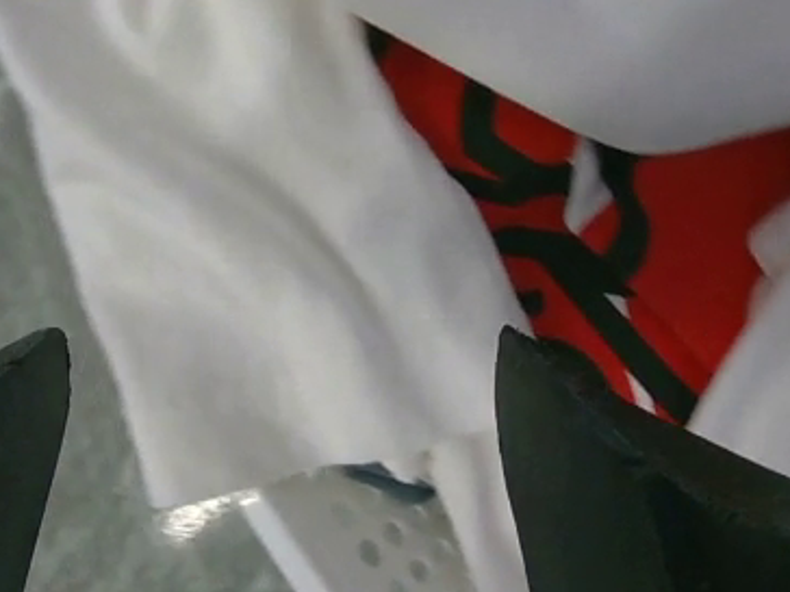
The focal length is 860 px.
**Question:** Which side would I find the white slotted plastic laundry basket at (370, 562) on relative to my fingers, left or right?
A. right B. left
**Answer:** A

